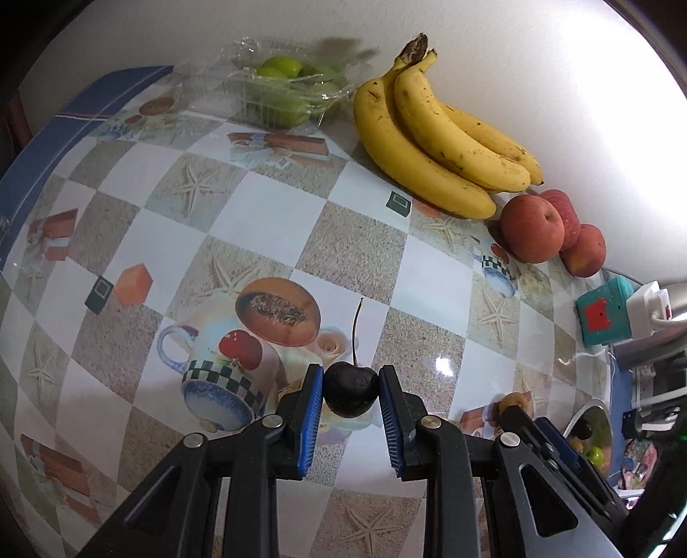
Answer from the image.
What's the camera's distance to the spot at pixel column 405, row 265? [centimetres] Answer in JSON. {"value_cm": 18.5}
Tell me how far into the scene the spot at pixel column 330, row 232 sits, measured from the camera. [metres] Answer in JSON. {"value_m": 0.177}
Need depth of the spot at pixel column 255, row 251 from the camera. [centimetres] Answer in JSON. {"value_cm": 16.0}
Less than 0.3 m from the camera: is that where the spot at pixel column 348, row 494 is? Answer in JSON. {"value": true}
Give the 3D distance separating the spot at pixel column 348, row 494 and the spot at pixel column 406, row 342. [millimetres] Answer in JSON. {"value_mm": 106}
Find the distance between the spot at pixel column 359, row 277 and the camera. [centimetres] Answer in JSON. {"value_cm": 17.3}
